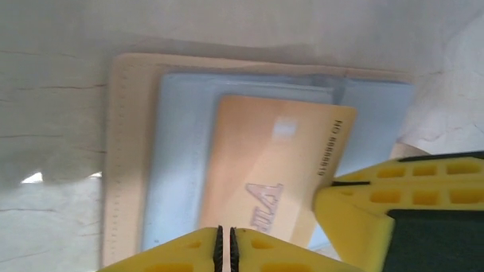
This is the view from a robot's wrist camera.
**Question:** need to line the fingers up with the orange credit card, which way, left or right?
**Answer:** right

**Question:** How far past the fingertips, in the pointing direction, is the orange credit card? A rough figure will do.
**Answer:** 38 mm

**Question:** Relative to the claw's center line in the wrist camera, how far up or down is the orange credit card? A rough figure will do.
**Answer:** 3 mm up

